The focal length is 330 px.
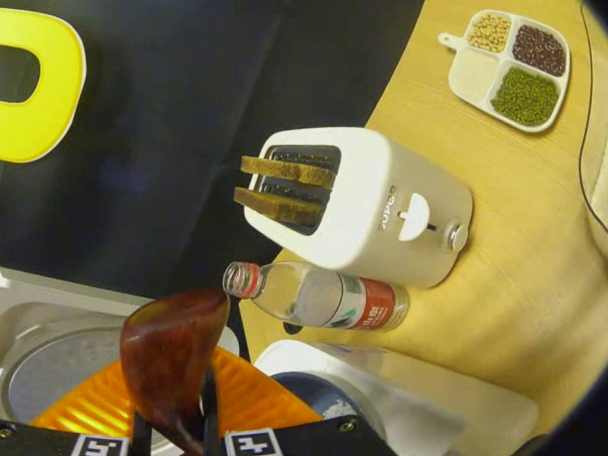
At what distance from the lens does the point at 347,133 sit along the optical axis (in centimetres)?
26.5

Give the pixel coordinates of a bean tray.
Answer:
(509, 69)

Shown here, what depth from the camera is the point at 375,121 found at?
476 mm

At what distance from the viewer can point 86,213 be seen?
444 mm

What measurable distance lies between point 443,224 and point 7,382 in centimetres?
36.3

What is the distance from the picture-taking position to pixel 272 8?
1.233 feet

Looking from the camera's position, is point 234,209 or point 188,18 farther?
point 234,209

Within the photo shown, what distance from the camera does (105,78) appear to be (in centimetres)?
34.8

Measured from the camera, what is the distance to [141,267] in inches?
21.00

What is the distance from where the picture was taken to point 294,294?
0.263 m

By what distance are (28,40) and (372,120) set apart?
21.12 inches

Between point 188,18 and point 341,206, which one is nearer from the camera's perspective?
point 341,206

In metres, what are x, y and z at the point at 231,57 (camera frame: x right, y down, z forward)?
(-0.082, -0.274, 0.399)

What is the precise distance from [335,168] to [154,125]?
302 mm

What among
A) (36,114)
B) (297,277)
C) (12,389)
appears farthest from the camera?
(36,114)

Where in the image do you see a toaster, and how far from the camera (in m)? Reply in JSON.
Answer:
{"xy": [381, 209], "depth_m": 0.222}

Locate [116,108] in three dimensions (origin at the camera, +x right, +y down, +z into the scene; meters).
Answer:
(-0.254, -0.198, 0.378)

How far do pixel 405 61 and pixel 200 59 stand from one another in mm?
314

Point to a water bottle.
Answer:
(321, 297)

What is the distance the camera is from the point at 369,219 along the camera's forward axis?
0.723 feet

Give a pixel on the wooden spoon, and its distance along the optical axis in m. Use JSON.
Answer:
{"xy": [169, 345], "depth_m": 0.068}
